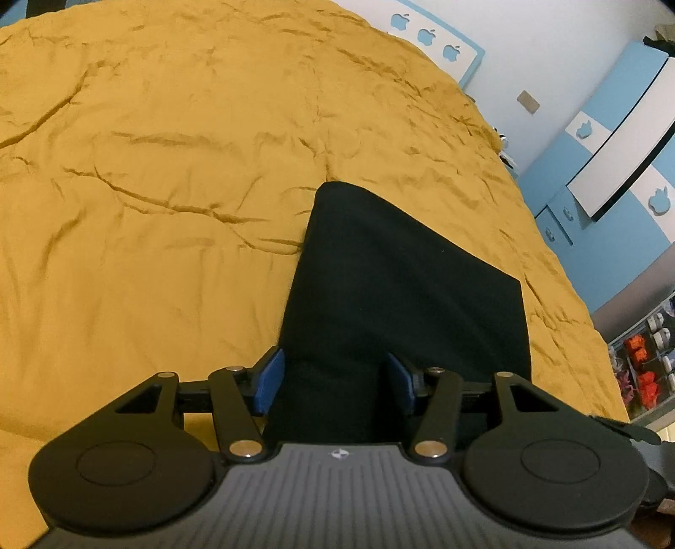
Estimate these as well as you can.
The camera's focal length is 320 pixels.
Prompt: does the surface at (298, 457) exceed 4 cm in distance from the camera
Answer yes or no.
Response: Yes.

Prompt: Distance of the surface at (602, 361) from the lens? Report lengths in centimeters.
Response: 41.0 cm, roughly.

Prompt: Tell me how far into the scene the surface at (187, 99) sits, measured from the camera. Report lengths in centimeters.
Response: Its depth is about 32.6 cm.

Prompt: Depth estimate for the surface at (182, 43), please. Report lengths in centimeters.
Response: About 46.1 cm.

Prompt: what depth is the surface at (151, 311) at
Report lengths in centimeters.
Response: Its depth is about 16.0 cm.

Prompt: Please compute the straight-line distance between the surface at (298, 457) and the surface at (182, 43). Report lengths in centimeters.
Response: I get 73.8 cm.

